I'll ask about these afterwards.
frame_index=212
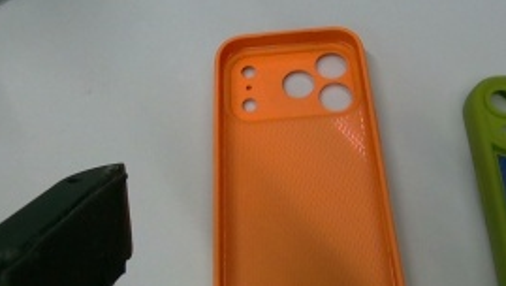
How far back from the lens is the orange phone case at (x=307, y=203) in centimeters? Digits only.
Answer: 18.4
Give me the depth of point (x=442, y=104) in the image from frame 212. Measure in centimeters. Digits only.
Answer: 19.8
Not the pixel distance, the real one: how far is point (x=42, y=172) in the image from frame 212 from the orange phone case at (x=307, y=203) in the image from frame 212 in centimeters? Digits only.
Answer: 13.5
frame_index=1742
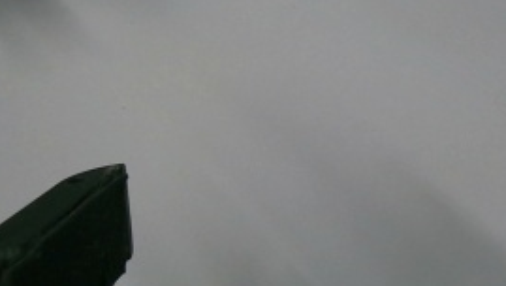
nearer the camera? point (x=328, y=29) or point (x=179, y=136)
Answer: point (x=179, y=136)
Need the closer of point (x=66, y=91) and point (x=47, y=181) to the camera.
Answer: point (x=47, y=181)
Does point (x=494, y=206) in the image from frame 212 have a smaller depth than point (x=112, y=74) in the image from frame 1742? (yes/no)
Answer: Yes
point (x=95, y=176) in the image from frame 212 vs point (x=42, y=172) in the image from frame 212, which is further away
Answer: point (x=42, y=172) in the image from frame 212
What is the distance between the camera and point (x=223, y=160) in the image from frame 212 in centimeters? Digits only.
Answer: 20.0
